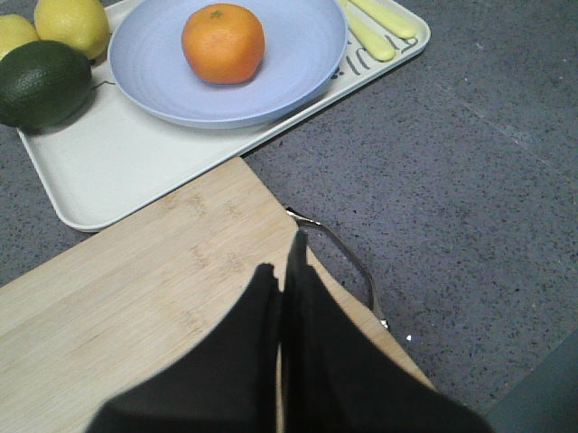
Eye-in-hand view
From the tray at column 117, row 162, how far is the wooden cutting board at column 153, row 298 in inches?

5.5

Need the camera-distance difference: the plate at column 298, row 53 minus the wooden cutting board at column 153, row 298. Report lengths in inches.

5.6

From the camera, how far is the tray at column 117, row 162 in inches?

14.9

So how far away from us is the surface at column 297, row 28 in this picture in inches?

17.9

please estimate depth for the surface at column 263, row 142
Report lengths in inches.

14.8

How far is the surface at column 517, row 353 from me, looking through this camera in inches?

10.9

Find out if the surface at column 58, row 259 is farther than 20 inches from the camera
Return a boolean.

False

